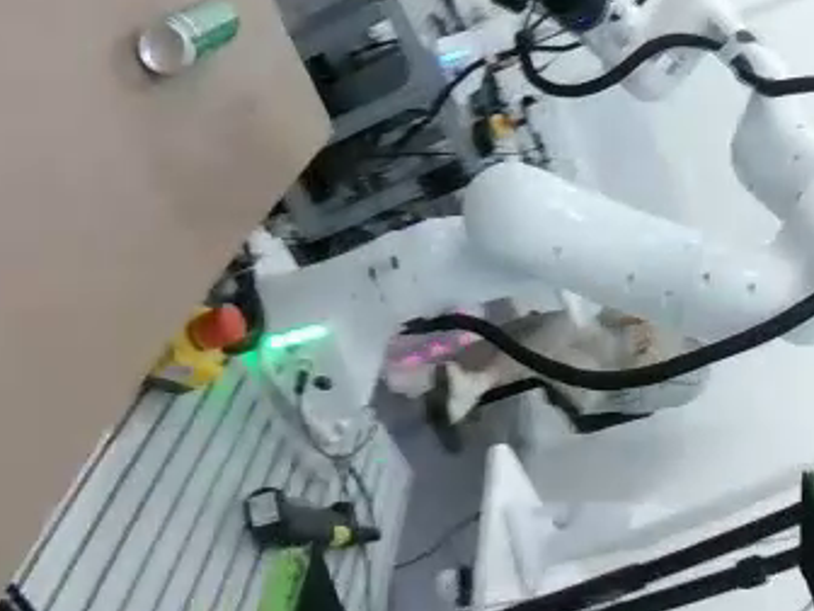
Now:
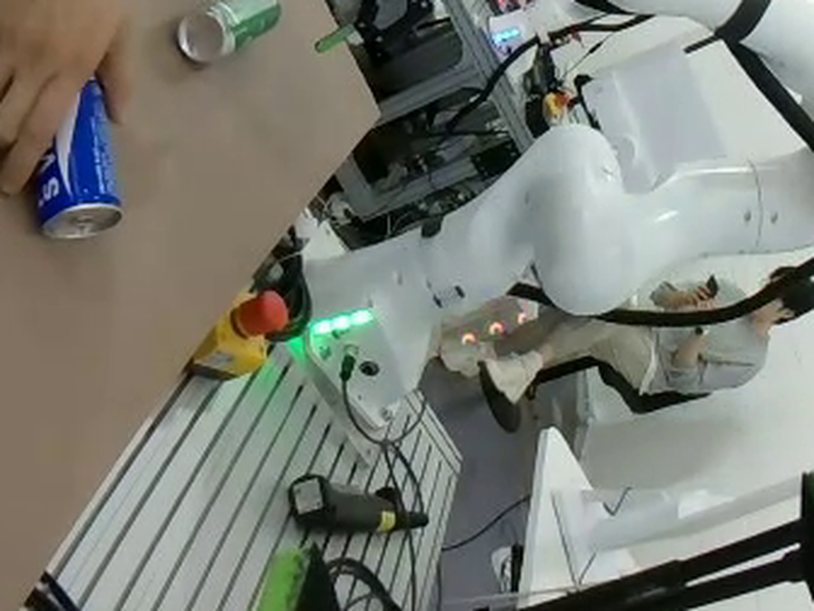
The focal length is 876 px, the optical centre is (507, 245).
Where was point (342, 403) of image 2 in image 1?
[296, 417]
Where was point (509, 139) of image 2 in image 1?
[455, 160]
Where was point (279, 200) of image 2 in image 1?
[237, 212]
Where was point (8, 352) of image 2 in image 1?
out of view
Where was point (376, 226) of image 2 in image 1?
[322, 248]
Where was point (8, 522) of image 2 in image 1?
out of view
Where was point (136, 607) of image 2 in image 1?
out of view
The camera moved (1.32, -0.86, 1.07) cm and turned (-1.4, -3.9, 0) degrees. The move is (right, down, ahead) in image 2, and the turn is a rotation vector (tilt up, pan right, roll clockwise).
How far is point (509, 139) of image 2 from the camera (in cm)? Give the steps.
In image 1: (455, 160)
Lens distortion: small
Without the rotation = (455, 160) rotated by (1.4, 3.9, 0) degrees = (515, 138)
Disparity in x = 515 - 509 = 6 px, too small to triangulate
Estimated depth ≈ 272.7 cm
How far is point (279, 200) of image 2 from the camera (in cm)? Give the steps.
In image 1: (237, 212)
Lens distortion: too large to triangulate
Estimated depth ≈ 79.2 cm
